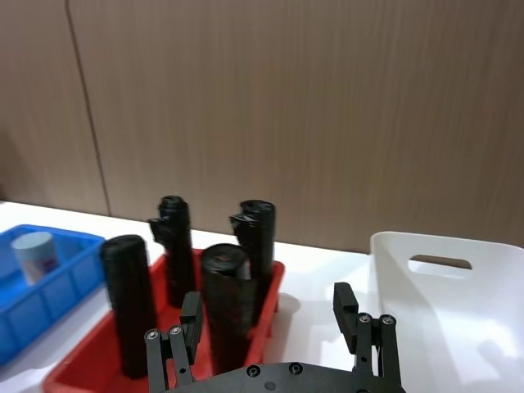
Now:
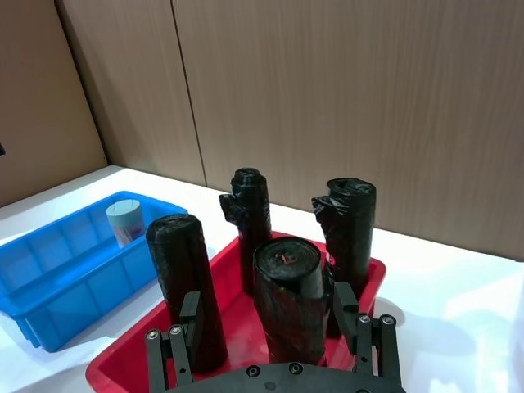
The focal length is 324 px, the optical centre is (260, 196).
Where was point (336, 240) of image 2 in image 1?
[249, 247]
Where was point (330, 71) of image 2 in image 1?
[229, 115]
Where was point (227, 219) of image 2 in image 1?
[155, 240]
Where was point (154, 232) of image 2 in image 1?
[105, 251]
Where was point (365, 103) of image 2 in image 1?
[258, 141]
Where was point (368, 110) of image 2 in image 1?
[261, 146]
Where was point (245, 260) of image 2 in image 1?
[170, 275]
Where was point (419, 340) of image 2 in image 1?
[311, 317]
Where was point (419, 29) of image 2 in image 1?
[294, 91]
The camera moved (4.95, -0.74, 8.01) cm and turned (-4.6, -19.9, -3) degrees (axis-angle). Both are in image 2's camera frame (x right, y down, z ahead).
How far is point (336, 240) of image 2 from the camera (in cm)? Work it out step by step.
Match in image 1: (249, 247)
Lens distortion: small
With the camera's turn undone = (249, 247) rotated by (4.6, 19.9, 3) degrees = (362, 225)
Disparity in x = 362 − 336 = 26 px
Pixels from centre = 362 − 260 = 102 px
Depth = (focal length × move right − pixels from centre × move ahead) / disparity = (324 × 4.95 − 102 × 8.01) / 26 = (1603.8 − 817.02) / 26 = 786.78 / 26 = 30.3 cm
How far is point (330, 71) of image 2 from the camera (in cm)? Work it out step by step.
Match in image 1: (229, 115)
Lens distortion: small
With the camera's turn undone = (229, 115) rotated by (4.6, 19.9, 3) degrees = (349, 85)
Disparity in x = 349 − 330 = 19 px
Pixels from centre = 349 − 260 = 89 px
Depth = (focal length × move right − pixels from centre × move ahead) / disparity = (324 × 4.95 − 89 × 8.01) / 19 = (1603.8 − 712.89) / 19 = 890.91 / 19 = 46.9 cm
